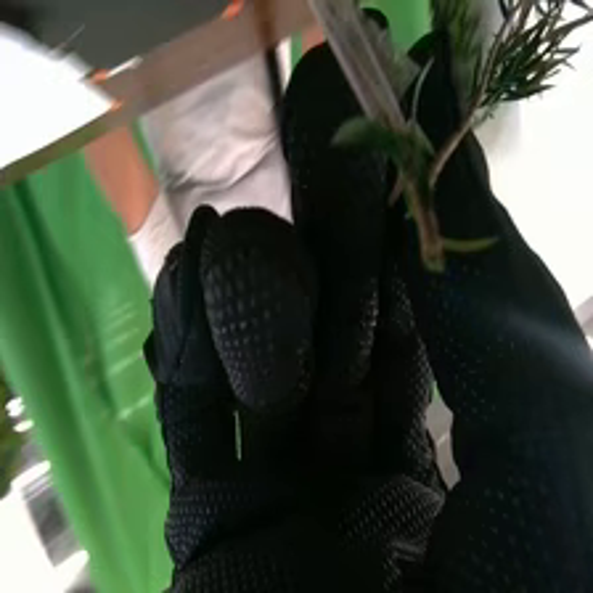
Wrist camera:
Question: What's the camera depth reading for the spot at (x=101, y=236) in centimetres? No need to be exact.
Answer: 118 cm

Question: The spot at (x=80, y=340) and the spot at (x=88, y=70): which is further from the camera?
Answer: the spot at (x=80, y=340)

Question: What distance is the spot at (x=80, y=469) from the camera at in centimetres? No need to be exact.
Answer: 121 cm

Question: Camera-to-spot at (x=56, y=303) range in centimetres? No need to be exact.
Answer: 114 cm

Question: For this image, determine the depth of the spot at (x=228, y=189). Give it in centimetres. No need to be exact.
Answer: 74 cm

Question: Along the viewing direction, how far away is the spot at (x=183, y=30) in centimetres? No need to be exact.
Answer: 24 cm

